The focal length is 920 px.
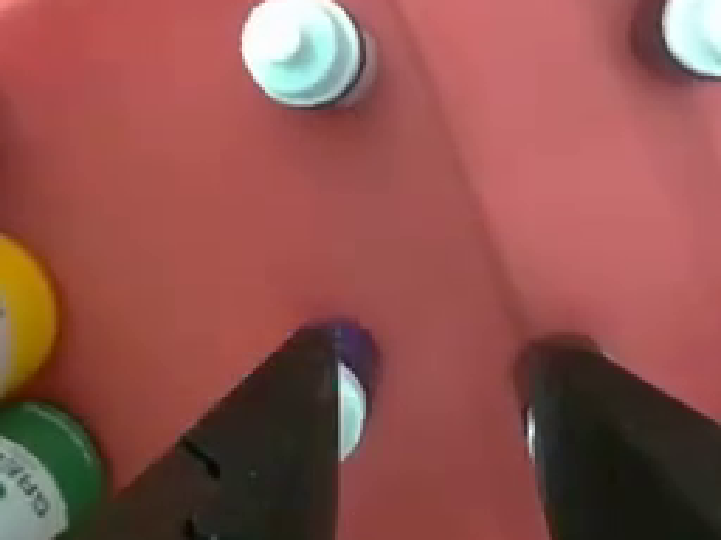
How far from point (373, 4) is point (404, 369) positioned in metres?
0.071

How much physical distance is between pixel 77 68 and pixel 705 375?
0.135m

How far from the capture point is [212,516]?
0.209ft

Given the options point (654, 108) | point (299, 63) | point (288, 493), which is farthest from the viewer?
point (654, 108)

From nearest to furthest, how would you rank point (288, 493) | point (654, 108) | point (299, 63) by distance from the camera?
point (288, 493), point (299, 63), point (654, 108)

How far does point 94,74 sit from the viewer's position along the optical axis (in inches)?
6.92

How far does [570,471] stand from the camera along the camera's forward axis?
0.293ft

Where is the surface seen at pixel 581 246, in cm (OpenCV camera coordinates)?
(4.2, -0.5, 17.3)

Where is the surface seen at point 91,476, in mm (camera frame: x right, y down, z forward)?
(-53, 40, 182)

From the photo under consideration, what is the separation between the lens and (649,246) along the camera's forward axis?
0.172 m

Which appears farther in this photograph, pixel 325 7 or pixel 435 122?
pixel 435 122

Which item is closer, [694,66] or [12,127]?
[694,66]

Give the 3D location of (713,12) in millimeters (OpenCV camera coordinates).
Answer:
(49, -36, 124)

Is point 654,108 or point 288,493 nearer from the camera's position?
point 288,493

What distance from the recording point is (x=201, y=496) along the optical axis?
66mm

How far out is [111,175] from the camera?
0.588 feet

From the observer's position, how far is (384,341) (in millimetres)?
180

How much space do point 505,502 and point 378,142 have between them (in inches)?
2.97

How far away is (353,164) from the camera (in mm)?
174

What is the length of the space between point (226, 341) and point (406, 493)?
0.155 feet

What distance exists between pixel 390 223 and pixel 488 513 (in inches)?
2.41

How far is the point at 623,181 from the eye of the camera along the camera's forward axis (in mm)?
170

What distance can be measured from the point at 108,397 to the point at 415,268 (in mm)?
68
